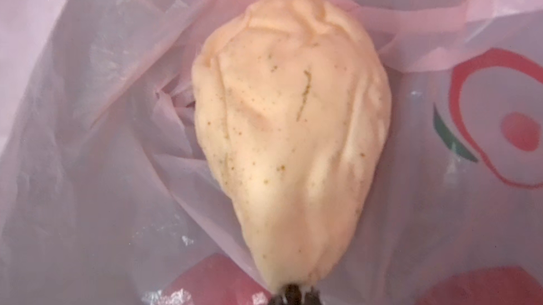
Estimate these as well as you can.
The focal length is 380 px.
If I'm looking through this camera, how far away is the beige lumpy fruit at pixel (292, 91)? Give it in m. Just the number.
0.111
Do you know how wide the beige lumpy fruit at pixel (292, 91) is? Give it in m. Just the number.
0.060
